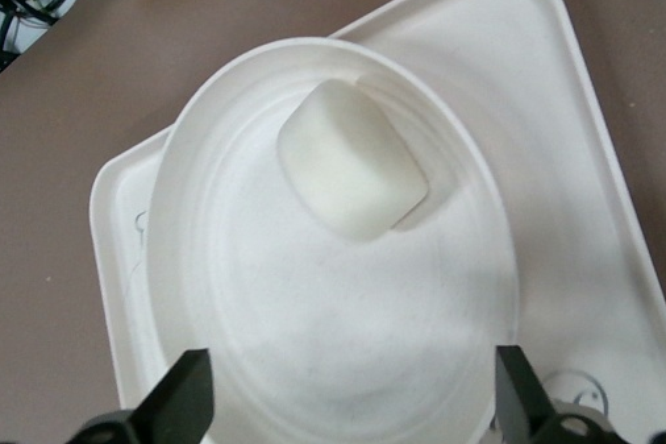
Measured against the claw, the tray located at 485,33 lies right.
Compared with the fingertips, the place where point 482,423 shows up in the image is lower.
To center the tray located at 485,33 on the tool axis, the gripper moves 2in right and 4in up.
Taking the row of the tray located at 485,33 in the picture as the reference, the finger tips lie below it.
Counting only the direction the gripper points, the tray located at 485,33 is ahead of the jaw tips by 2in.
